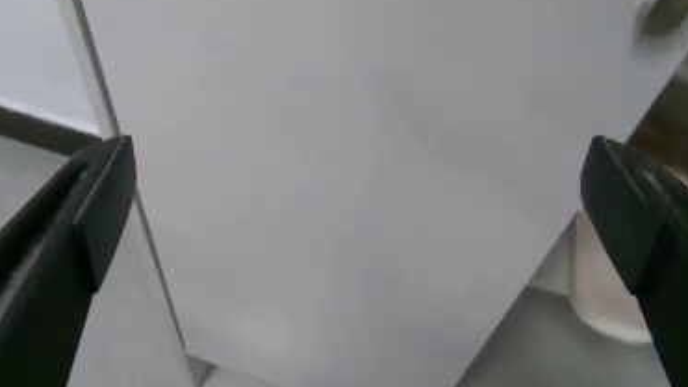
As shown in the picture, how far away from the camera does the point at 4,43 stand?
0.795 metres

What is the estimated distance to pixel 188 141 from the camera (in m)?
0.355

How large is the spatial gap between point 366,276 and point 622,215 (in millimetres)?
310

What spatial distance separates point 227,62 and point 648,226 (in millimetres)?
234

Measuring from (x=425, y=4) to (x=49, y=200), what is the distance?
7.28 inches

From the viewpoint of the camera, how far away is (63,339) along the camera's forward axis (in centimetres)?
9.3

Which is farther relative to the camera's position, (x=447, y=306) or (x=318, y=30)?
(x=447, y=306)

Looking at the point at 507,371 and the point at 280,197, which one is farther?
the point at 507,371

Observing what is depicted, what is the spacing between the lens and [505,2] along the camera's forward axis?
23.5 cm

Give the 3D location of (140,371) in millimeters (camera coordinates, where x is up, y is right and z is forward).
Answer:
(-234, -270, 786)

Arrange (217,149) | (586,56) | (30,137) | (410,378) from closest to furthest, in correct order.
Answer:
(586,56) < (217,149) < (410,378) < (30,137)

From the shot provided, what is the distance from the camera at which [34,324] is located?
8.2 cm

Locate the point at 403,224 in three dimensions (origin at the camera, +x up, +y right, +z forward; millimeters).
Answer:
(-18, 34, 358)

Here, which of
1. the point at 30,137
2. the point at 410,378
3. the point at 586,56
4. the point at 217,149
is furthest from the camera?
the point at 30,137

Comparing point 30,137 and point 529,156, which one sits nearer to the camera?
point 529,156

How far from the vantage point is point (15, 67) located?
82.5 centimetres

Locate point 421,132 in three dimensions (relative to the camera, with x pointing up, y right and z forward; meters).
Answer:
(0.030, 0.038, 0.298)

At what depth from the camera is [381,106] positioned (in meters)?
0.293

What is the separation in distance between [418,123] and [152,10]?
0.139 metres

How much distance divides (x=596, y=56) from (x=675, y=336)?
0.557 feet

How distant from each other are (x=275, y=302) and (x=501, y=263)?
7.99 inches

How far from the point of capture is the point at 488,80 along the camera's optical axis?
264mm

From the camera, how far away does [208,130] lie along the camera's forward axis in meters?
0.342
